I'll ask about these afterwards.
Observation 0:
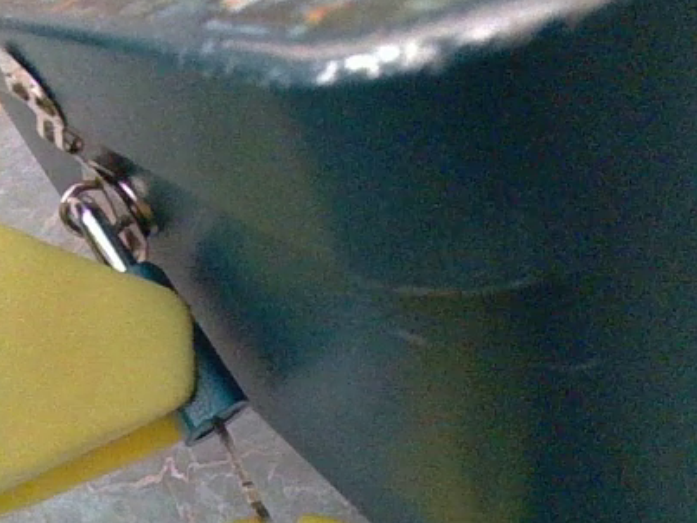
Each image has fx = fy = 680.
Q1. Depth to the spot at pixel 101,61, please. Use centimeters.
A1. About 7.2 centimeters

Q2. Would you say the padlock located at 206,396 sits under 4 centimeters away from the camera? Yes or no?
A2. No

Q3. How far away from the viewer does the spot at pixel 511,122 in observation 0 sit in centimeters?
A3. About 4.1 centimeters

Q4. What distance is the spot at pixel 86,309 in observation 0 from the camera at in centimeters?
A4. About 8.0 centimeters

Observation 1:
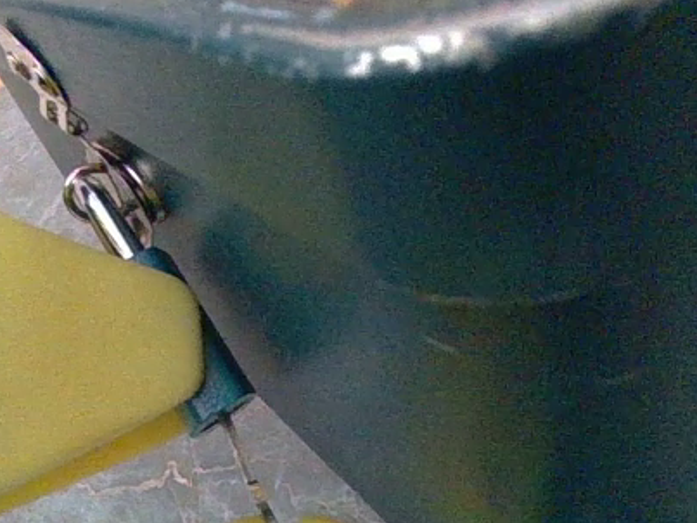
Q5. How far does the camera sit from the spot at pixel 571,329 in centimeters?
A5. About 5.1 centimeters

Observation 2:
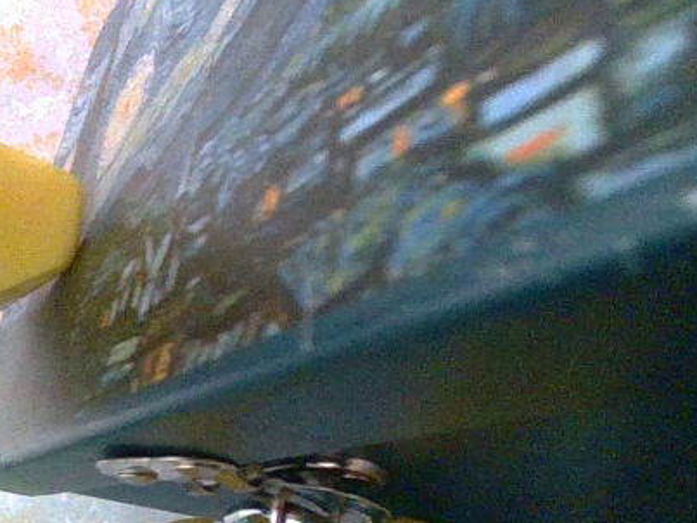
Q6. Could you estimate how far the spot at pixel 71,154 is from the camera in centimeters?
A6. About 14.8 centimeters

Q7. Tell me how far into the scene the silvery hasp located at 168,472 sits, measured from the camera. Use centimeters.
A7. About 7.9 centimeters

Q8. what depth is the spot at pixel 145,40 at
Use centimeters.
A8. About 12.6 centimeters

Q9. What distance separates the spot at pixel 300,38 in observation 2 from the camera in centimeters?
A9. About 7.4 centimeters

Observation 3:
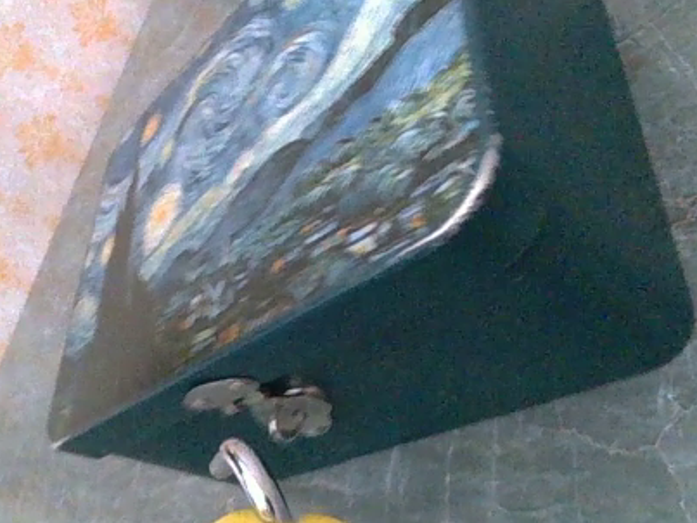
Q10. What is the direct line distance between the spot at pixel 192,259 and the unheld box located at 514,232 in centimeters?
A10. About 9.2 centimeters

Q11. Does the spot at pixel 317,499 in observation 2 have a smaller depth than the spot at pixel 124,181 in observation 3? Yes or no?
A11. Yes

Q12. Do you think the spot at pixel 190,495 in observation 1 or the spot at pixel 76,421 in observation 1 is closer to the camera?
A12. The spot at pixel 76,421 in observation 1

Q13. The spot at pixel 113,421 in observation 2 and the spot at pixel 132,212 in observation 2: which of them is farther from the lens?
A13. The spot at pixel 132,212 in observation 2

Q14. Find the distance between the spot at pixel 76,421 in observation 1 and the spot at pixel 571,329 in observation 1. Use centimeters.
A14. About 5.1 centimeters

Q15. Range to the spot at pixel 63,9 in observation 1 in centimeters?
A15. About 8.0 centimeters

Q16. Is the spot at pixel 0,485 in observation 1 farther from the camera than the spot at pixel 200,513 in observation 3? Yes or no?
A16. No

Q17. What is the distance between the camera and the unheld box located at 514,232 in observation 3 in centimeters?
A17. About 10.9 centimeters

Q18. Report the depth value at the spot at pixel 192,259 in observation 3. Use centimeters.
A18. About 17.2 centimeters

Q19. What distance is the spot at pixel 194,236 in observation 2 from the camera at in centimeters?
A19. About 7.4 centimeters

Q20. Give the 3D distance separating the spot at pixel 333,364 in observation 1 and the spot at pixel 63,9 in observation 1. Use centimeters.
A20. About 5.4 centimeters

